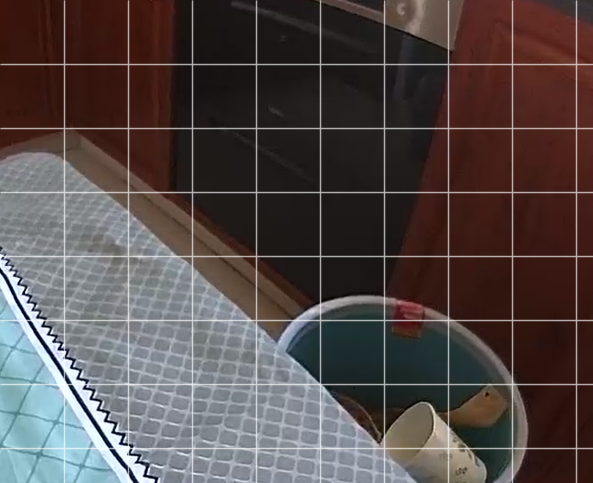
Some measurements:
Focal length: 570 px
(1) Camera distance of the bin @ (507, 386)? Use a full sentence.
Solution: The distance between the lens and the bin @ (507, 386) is 0.481 m.
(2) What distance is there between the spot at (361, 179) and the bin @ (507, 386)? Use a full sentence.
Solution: distance from the spot at (361, 179) to the bin @ (507, 386) is roughly 0.453 m
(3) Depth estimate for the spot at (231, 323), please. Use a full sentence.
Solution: The z-distance from the camera to the spot at (231, 323) is 0.397 m.
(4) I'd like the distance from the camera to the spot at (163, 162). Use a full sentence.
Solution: The spot at (163, 162) is at a depth of 1.262 m.
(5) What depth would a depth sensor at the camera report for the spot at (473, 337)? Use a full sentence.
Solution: The image puts the spot at (473, 337) at a depth of 0.526 m.
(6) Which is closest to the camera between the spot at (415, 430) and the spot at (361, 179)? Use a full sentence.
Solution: Out of the spot at (415, 430) and the spot at (361, 179), closest to the camera is the spot at (415, 430).
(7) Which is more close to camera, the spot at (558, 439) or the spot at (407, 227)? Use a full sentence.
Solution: The nearer to the camera, of the spot at (558, 439) and the spot at (407, 227), is the spot at (558, 439).
